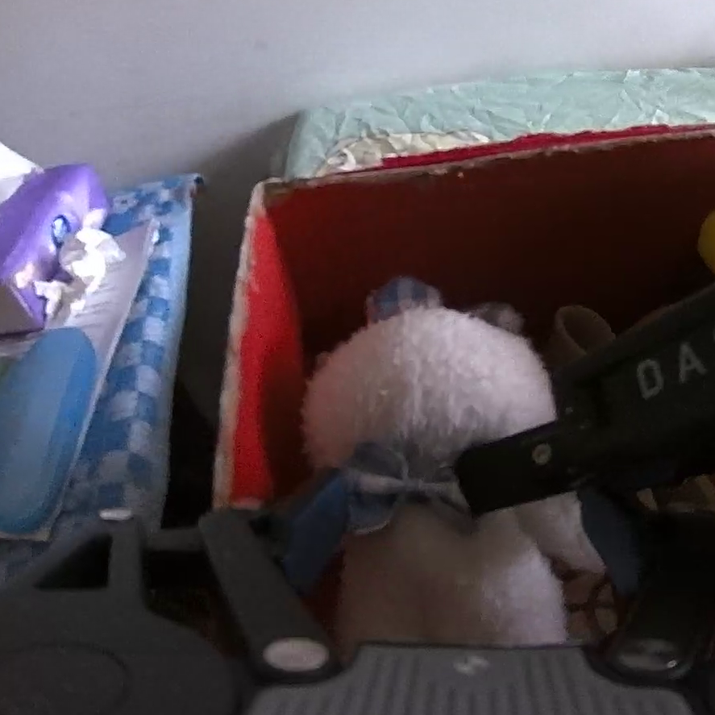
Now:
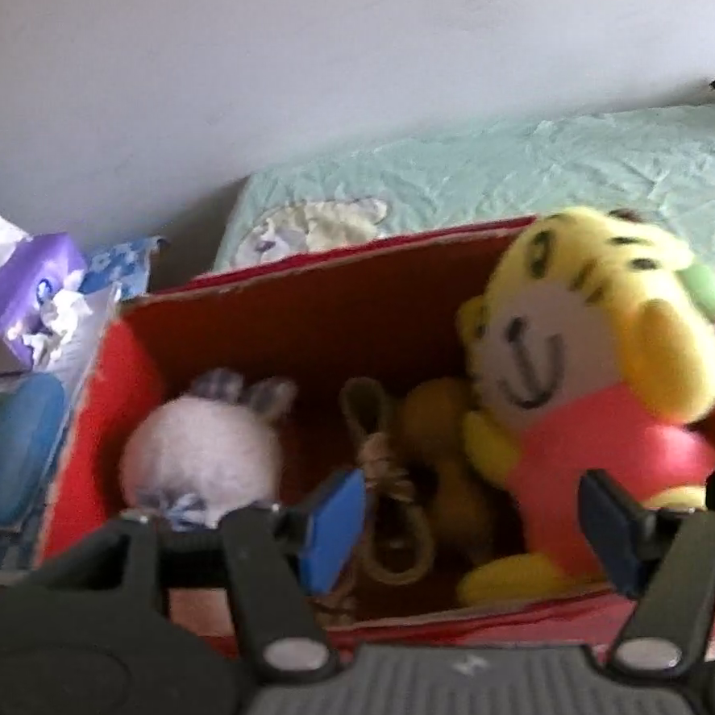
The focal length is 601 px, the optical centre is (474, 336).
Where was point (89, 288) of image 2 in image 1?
[116, 230]
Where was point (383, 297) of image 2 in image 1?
[634, 197]
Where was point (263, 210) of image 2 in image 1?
[335, 142]
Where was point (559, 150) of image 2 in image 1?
[657, 97]
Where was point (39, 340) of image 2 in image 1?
[55, 289]
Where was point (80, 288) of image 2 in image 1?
[103, 228]
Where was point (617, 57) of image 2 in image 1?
[702, 12]
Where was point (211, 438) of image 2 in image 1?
[490, 364]
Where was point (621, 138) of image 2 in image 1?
[712, 92]
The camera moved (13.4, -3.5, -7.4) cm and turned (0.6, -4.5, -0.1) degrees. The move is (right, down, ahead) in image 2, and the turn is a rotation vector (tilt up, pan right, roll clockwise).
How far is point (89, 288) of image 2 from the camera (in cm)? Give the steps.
Same point in image 1: (116, 230)
Lens distortion: too large to triangulate
Depth ≈ 54.5 cm
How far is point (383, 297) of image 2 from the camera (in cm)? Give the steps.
Same point in image 1: (634, 197)
Lens distortion: small
Corrected for the turn = (634, 197) rotated by (-0.6, 4.5, 0.1) degrees = (686, 201)
Shift in x = 686 − 383 = 303 px
Pixels from centre = 686 − 474 = 212 px
Depth = (focal length × move right − pixels from centre × move ahead) / shift = (601 × 13.4 − 212 × (-7.4)) / 303 = (8053.4 − (-1568.8)) / 303 = 9622.2 / 303 = 31.8 cm
